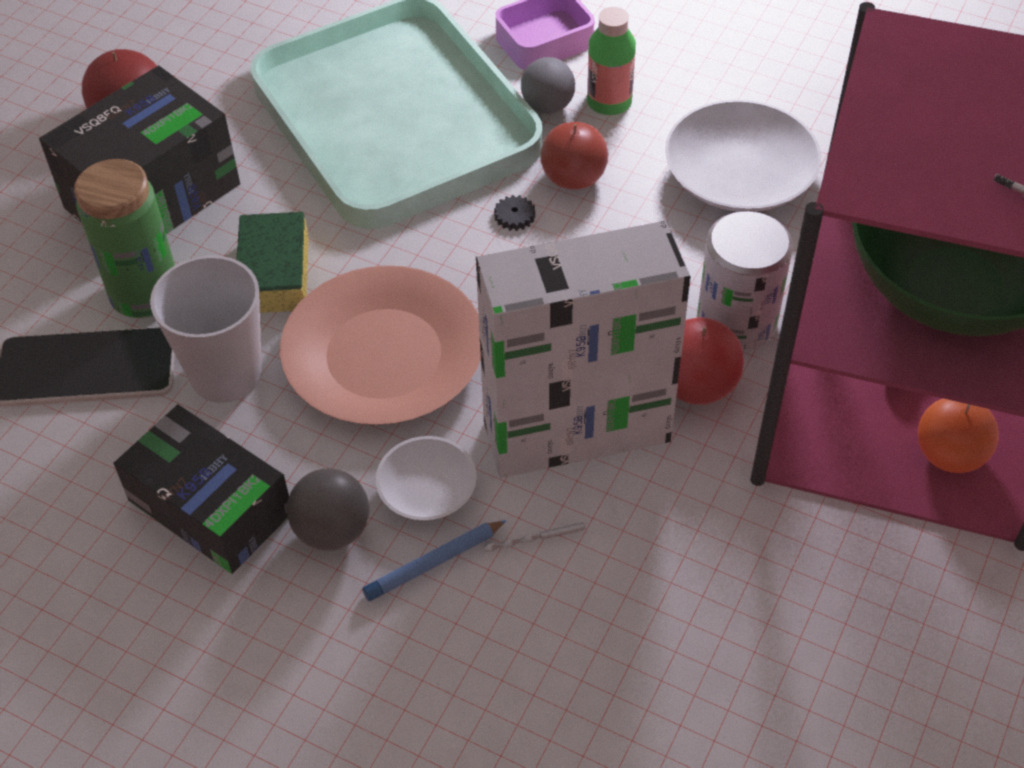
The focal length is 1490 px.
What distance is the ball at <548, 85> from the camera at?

1.50 m

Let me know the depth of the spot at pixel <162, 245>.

1.33 m

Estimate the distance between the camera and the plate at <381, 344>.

1.35 m

